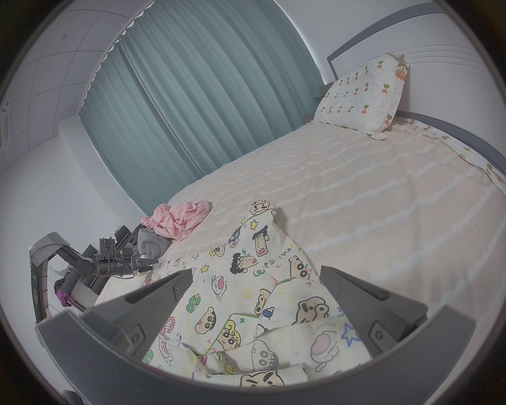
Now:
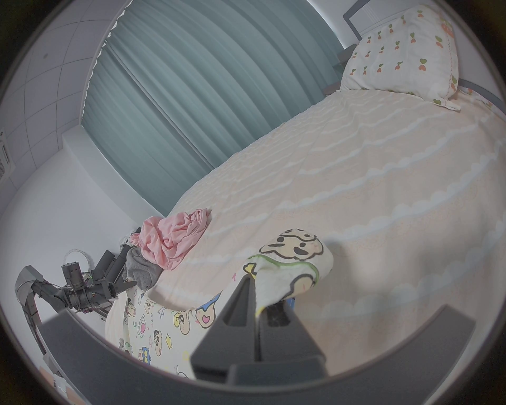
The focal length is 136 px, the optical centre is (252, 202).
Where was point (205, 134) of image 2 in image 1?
[199, 144]
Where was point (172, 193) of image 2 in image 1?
[160, 195]
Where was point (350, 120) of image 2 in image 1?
[308, 148]
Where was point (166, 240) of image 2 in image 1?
[177, 219]
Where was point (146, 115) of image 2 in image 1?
[147, 118]
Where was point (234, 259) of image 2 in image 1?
[234, 219]
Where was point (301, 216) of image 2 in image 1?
[269, 197]
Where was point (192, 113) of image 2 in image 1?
[191, 124]
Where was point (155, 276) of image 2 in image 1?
[164, 247]
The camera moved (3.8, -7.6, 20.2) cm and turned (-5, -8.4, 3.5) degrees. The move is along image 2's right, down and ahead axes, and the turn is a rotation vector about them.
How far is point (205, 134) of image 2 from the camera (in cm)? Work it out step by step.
In image 1: (199, 144)
Lens distortion: too large to triangulate
Depth by eye ≈ 125.8 cm
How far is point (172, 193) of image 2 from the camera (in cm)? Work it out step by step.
In image 1: (160, 195)
Lens distortion: too large to triangulate
Depth by eye ≈ 185.6 cm
